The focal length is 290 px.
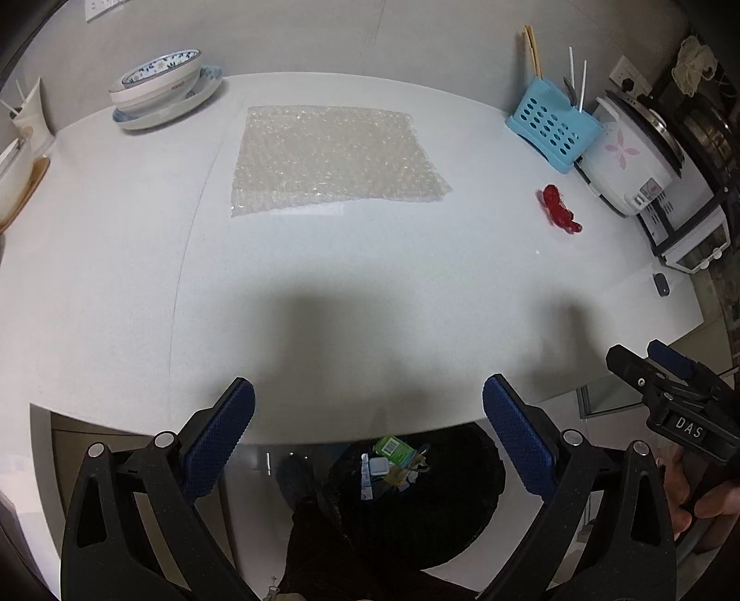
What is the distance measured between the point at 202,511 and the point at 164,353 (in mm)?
723

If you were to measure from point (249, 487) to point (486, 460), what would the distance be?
0.834 meters

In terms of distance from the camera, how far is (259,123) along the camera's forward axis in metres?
0.292

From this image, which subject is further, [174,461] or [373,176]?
[373,176]

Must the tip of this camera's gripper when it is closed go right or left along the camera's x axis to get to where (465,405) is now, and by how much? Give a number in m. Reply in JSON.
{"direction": "right", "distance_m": 0.077}

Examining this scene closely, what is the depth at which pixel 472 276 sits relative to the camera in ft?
0.829

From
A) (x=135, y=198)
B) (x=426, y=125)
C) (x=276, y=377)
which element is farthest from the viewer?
(x=426, y=125)

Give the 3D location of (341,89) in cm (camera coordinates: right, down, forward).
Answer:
(-4.2, -34.6, 36.3)

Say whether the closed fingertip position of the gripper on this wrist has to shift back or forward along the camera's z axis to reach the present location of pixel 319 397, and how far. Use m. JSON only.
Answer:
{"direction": "forward", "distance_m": 0.056}

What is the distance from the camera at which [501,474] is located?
37.8 cm

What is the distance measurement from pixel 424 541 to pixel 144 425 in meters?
0.476

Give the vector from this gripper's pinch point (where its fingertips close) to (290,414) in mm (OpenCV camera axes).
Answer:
(-52, 40, 47)

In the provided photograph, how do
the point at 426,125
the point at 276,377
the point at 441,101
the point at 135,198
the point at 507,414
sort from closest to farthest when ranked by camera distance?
the point at 507,414 → the point at 276,377 → the point at 135,198 → the point at 426,125 → the point at 441,101

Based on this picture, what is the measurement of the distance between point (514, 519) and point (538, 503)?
0.164 meters

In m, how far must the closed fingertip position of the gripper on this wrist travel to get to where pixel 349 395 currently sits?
0.068

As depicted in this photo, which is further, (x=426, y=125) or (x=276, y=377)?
(x=426, y=125)

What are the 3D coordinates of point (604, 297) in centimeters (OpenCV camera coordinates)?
(32.8, -0.8, 29.4)

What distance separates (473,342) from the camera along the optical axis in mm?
226

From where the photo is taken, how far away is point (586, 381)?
0.235 metres

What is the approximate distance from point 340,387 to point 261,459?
88.9 centimetres

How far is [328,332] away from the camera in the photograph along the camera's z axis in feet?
0.676

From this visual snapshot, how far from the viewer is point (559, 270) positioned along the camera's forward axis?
288 mm

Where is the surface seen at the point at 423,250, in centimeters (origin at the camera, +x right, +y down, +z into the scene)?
(5.1, -4.8, 25.3)

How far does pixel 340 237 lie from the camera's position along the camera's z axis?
0.789 feet

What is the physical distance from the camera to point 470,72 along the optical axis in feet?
1.270

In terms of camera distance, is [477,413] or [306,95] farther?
[306,95]

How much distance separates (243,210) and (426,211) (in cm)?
17.8
